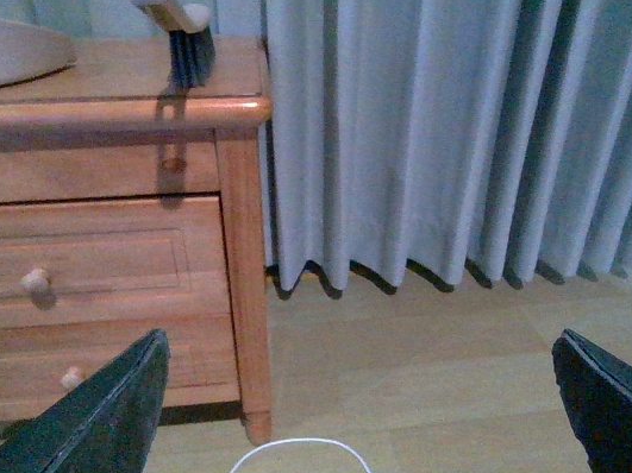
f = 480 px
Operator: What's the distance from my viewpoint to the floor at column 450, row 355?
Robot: 86.4 centimetres.
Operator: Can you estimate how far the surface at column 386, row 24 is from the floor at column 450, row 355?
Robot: 58.4 centimetres.
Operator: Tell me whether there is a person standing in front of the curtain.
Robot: No, there is nobody standing in front of the curtain.
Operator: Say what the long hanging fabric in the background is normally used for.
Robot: It is normally used to cover a window or block out light.
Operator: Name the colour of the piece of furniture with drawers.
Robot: Reddish brown.
